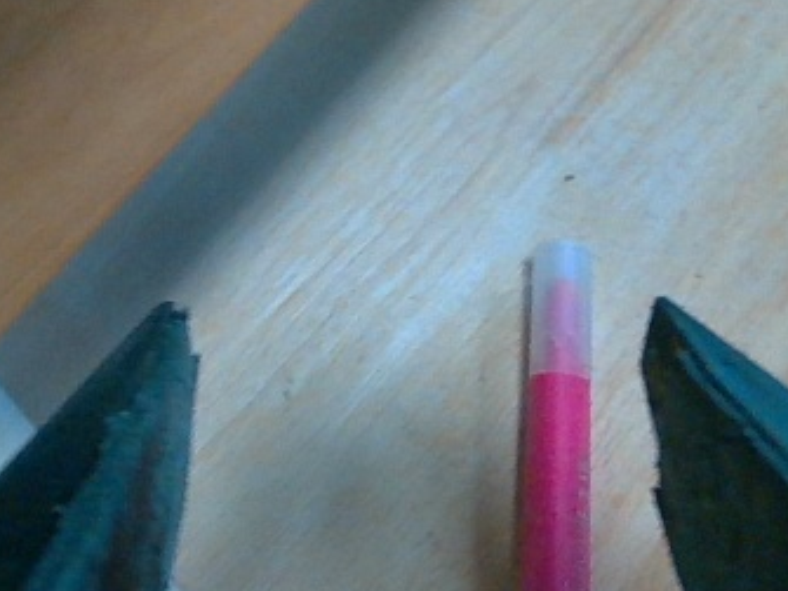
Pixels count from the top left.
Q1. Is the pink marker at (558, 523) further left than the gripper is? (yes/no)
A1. No.

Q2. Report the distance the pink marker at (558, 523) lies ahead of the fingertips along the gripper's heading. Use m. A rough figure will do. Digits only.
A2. 0.08

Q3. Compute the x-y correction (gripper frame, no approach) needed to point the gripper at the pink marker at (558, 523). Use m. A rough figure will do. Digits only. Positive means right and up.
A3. [0.05, -0.12]

